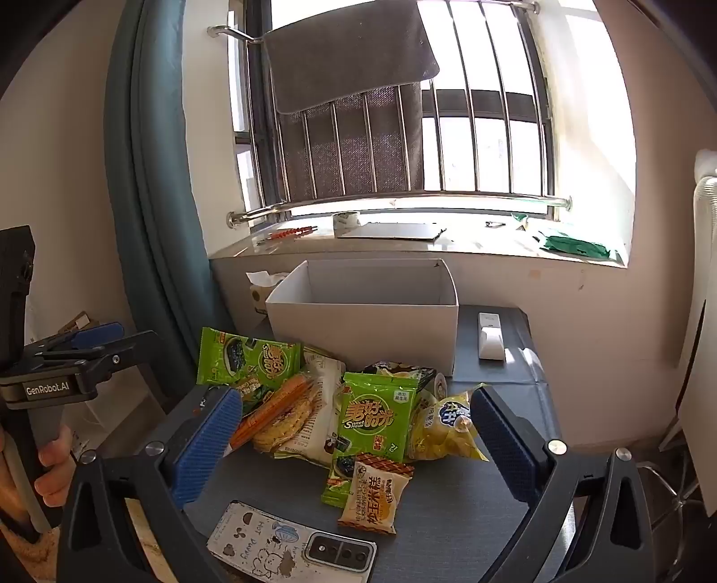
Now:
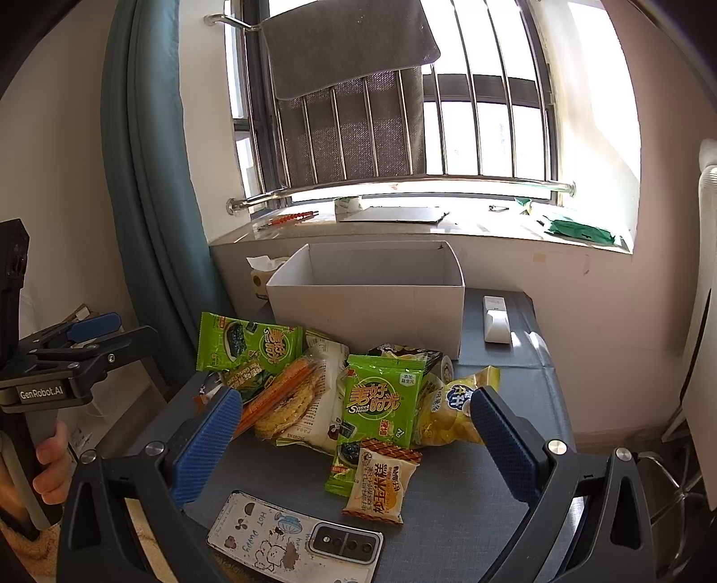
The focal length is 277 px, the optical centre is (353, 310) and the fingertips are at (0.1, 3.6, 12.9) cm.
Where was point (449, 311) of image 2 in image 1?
[443, 329]
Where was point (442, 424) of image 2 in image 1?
[434, 439]
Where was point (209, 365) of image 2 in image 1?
[209, 379]
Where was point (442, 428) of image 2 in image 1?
[434, 443]
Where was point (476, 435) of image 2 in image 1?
[467, 449]
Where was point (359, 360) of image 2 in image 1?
[355, 378]
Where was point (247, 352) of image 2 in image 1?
[246, 367]
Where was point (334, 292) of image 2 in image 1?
[332, 311]
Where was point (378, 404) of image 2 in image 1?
[372, 420]
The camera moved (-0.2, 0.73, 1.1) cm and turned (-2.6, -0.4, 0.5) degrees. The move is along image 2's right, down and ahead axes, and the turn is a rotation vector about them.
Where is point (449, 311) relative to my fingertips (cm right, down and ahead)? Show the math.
Match in image 1: (443, 329)
Lens distortion: small
Without the rotation = (443, 329) rotated by (2.6, 0.4, -0.5) degrees = (445, 316)
Disparity in y = 316 - 311 = 5 px, too small to triangulate
Depth ≈ 34.8 cm
Right of the camera ≈ 12.7 cm
Down from the camera ≈ 0.2 cm
From the fingertips = (right, down, depth) - fingertips = (12.7, 0.2, 34.8) - (0.1, 3.6, 12.9) = (12.6, -3.4, 21.9) cm
If I closed now, would that point be between the fingertips? no
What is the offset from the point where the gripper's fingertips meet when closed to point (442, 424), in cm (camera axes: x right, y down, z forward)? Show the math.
Match in image 1: (434, 439)
Lens distortion: too large to triangulate
Depth ≈ 24.7 cm
Right of the camera ≈ 8.8 cm
Down from the camera ≈ 11.3 cm
From the fingertips = (right, down, depth) - fingertips = (8.8, 11.3, 24.7) - (0.1, 3.6, 12.9) = (8.7, 7.7, 11.8) cm
If I closed now, would that point be between the fingertips? no
